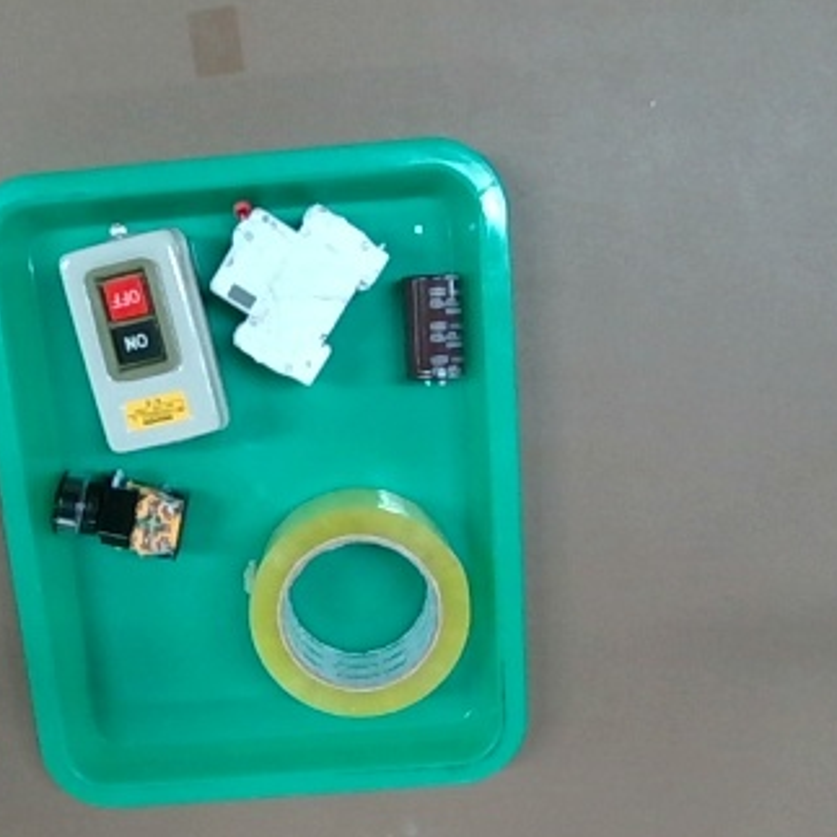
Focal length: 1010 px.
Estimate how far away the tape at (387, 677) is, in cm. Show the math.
Physical size ≈ 11.4 cm
Opposite edges: (279, 526), (436, 684)
Size in pixels = √((436 - 279)² + (684 - 526)²) = 223 px
Distance from the camera = focal length × physical size / size in pixels = 1010 × 11.4 / 223 = 51.6 cm
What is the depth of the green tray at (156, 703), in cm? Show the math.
Physical size ≈ 33.1 cm
Opposite edges: (228, 156), (283, 793)
Size in pixels = √((283 - 228)² + (793 - 156)²) = 639 px
Distance from the camera = focal length × physical size / size in pixels = 1010 × 33.1 / 639 = 52.3 cm
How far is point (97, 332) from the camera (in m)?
0.469
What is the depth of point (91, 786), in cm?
55.1
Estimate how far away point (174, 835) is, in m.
0.590
